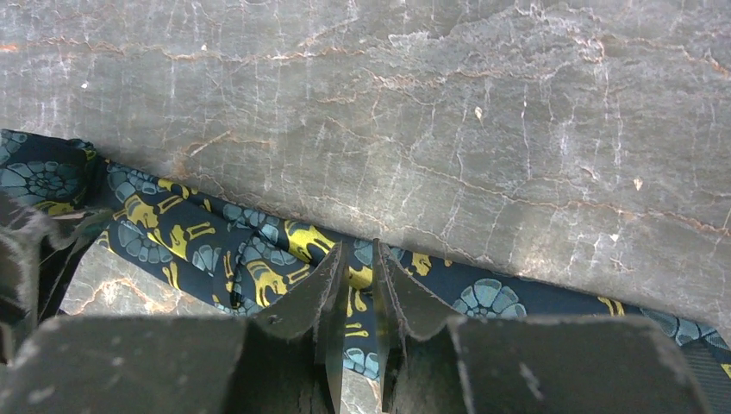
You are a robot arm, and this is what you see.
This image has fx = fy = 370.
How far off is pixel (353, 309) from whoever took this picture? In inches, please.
7.3 inches

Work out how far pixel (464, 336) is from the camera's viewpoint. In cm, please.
3.5 centimetres

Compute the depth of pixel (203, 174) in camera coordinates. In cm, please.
22.8 centimetres

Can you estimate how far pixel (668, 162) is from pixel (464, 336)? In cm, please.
16.7 centimetres

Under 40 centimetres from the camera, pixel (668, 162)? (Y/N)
Y

